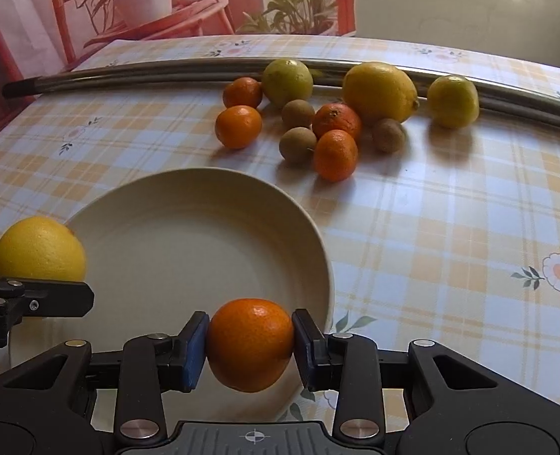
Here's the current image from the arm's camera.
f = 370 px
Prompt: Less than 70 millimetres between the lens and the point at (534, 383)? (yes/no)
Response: No

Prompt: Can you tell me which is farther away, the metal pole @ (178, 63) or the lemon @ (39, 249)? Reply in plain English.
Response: Ranking the metal pole @ (178, 63) and the lemon @ (39, 249) by depth, the farther comes out as the metal pole.

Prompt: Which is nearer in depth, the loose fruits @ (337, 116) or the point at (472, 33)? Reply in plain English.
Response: Of the point at (472, 33) and the loose fruits @ (337, 116), the one nearer the lens is the loose fruits @ (337, 116).

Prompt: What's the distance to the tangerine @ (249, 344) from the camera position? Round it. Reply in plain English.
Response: The tangerine @ (249, 344) sits 12 centimetres from the camera.

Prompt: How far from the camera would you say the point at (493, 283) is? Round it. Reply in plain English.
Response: Seen from the camera, the point at (493, 283) lies at a depth of 20 centimetres.

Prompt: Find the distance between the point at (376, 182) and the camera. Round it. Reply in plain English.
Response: The point at (376, 182) has a depth from the camera of 26 centimetres.

